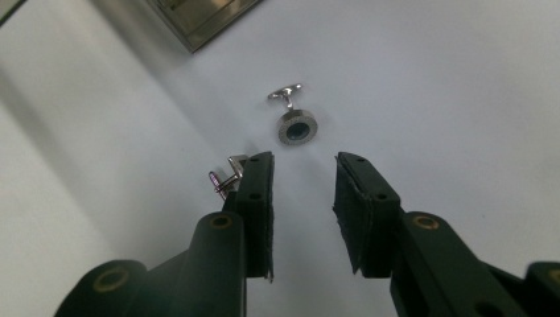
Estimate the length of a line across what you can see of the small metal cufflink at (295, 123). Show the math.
Real size ≈ 2.9 cm
Endpoints: (281, 88), (303, 143)
Apparent size = sqrt((303 - 281)^2 + (143 - 88)^2) = 59 px
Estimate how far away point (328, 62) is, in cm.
13.7
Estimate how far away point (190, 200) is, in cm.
14.0
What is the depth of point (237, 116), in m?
0.140
